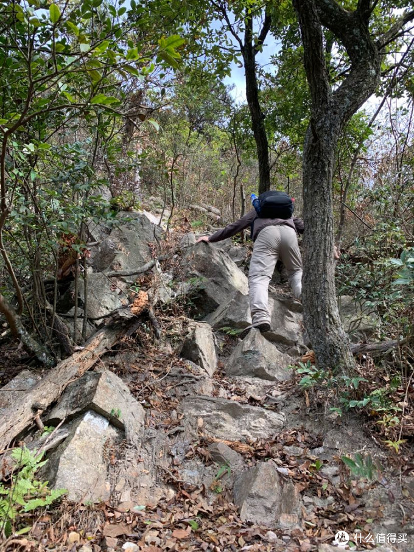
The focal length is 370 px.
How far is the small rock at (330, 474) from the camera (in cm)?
270.7
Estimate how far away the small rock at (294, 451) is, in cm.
296.7
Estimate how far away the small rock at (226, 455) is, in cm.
290.8
